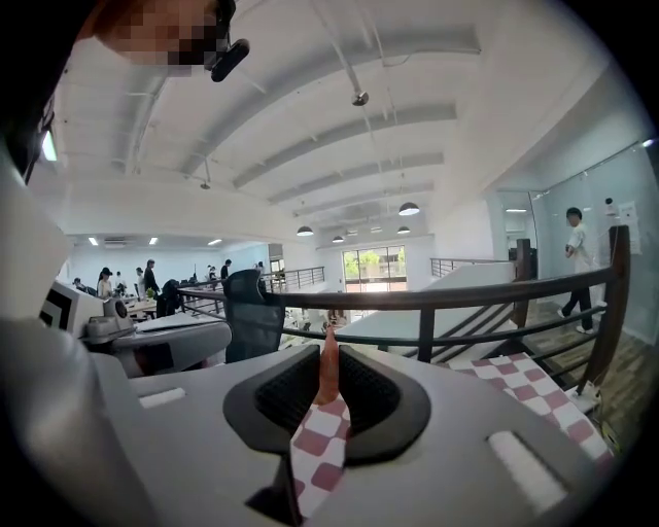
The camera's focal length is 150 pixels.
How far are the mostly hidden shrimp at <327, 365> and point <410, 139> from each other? Estimated: 4.122 metres.
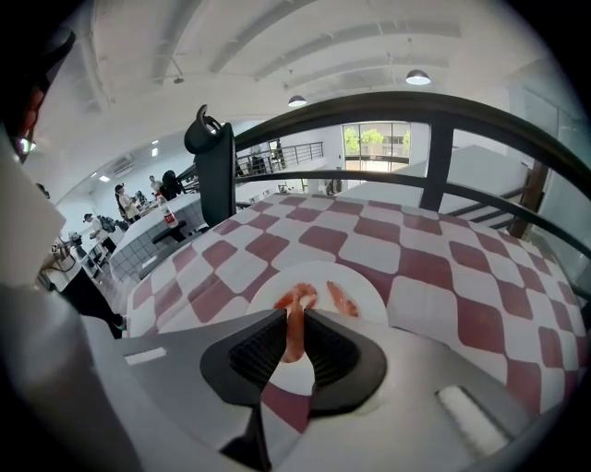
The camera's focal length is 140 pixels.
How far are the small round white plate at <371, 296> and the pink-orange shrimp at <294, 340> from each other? Estimated: 0.097 metres.
